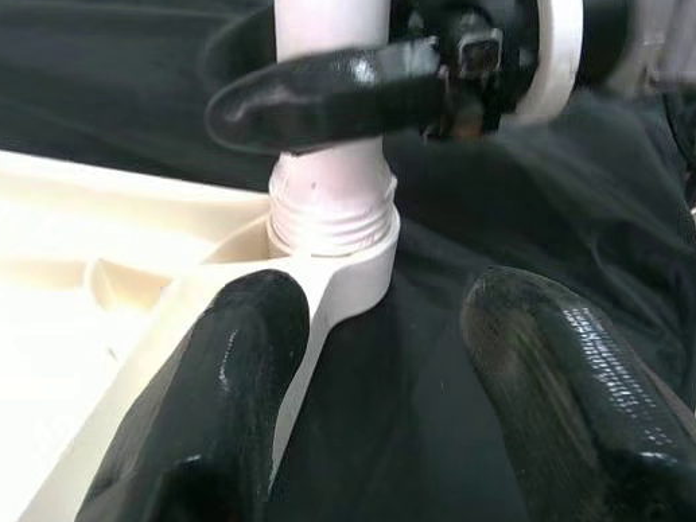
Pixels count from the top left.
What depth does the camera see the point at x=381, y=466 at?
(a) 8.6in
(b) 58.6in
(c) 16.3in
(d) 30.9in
a
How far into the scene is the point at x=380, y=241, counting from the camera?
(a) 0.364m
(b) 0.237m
b
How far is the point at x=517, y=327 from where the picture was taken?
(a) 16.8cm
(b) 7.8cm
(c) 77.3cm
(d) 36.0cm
b
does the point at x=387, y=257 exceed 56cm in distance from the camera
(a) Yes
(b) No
b
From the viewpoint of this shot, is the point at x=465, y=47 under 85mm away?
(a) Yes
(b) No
b
